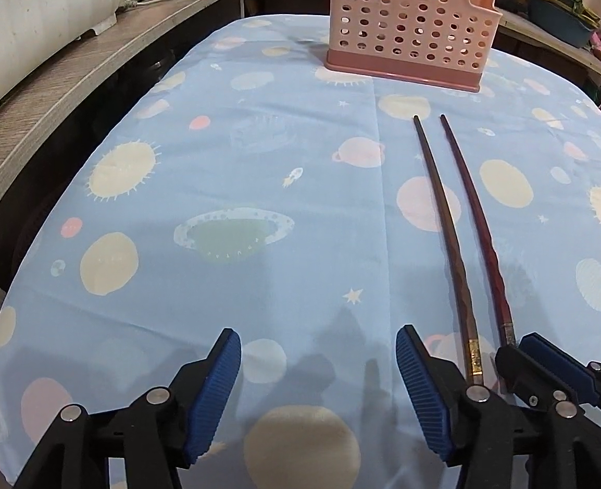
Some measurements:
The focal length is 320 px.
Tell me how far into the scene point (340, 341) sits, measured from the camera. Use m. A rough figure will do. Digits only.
0.16
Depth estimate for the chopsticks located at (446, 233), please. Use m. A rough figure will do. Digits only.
0.19
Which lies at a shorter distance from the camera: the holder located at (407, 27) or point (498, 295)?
point (498, 295)
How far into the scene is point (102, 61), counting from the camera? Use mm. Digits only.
232
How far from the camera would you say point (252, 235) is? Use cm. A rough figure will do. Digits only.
19
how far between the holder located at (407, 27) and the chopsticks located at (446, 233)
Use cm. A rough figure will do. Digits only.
22
